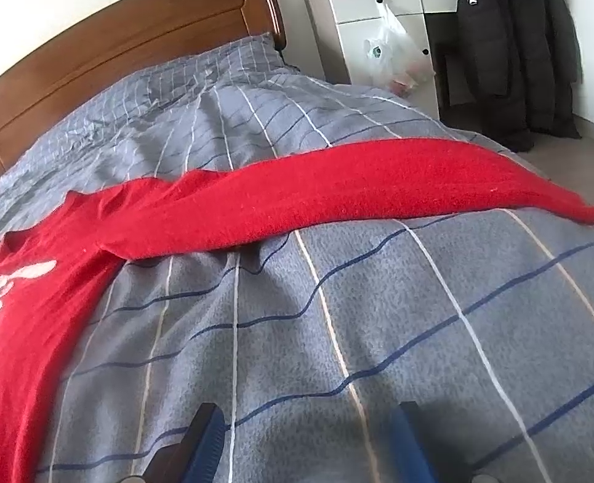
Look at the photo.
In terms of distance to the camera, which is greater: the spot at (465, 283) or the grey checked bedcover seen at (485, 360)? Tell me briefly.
It would be the spot at (465, 283).
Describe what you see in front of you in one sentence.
A red long-sleeved garment lies spread out on a bed with a grey-blue checked cover and a wooden headboard, with white furniture, a hanging plastic bag and dark coats in the background.
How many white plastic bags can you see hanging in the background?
One plastic bag
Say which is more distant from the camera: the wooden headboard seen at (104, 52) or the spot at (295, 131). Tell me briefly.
The wooden headboard seen at (104, 52) is further away.
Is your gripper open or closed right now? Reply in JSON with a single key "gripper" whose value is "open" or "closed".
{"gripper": "open"}
